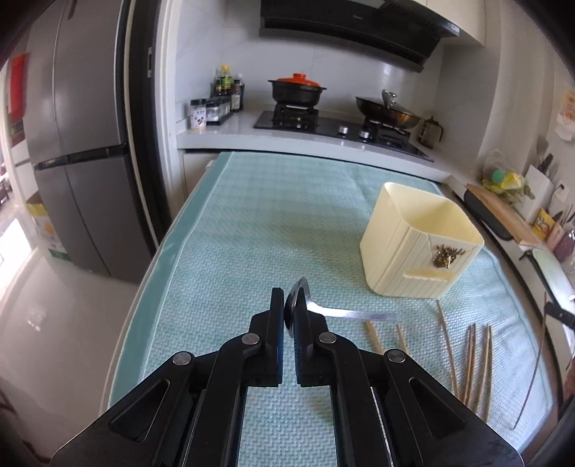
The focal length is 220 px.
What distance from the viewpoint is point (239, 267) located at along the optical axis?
320mm

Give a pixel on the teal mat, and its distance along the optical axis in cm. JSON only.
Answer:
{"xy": [251, 234], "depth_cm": 37.6}

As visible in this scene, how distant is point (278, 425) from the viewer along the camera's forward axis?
163mm

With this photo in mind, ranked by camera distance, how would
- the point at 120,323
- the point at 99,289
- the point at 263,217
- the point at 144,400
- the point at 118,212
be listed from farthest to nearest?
the point at 99,289 → the point at 120,323 → the point at 118,212 → the point at 263,217 → the point at 144,400

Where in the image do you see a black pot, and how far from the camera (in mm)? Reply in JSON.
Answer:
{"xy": [297, 89], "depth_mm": 729}

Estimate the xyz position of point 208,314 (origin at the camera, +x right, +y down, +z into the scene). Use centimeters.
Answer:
(-9.7, 9.6, 25.6)

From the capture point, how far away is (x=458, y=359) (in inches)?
8.44

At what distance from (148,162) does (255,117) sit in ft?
1.620

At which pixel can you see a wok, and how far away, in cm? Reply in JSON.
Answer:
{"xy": [388, 108], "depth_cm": 70.3}

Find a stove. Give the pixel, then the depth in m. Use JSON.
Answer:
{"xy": [306, 122], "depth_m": 0.814}

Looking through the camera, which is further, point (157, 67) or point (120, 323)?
point (120, 323)

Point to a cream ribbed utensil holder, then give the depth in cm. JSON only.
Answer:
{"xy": [419, 243], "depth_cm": 23.3}

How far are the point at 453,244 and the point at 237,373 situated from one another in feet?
0.932

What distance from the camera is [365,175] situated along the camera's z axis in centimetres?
62.8

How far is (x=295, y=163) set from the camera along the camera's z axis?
2.051 feet

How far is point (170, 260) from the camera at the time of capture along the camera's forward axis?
309 millimetres

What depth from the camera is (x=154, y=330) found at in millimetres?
223

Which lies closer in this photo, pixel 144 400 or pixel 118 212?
pixel 144 400

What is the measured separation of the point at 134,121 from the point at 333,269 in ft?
2.327

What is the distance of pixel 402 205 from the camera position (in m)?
0.330

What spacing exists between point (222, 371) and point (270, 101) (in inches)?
49.46

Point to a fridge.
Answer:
[78,161]

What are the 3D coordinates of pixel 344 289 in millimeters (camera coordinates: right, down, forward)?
(86, 74, 311)
